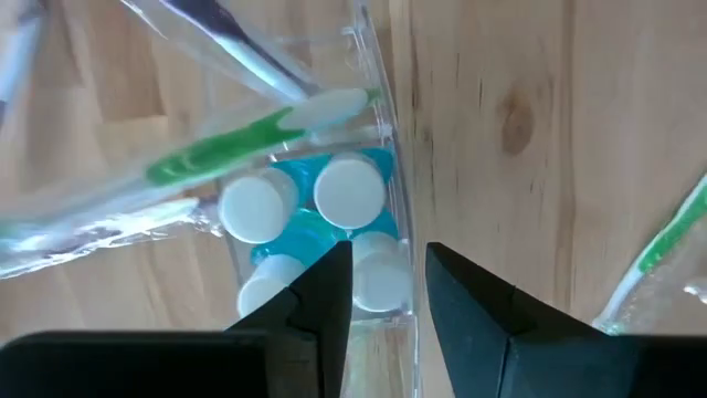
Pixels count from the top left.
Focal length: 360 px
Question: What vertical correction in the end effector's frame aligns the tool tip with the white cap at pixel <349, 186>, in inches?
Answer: 1 in up

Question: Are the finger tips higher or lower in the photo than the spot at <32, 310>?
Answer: higher

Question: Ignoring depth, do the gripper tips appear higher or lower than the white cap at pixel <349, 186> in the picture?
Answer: lower

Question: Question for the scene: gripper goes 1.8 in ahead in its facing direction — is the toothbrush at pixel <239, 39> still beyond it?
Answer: yes

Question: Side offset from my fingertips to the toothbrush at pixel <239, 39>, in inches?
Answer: 3 in left

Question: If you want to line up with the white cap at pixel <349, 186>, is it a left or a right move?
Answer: left

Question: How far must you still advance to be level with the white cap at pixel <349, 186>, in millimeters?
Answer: 8 mm

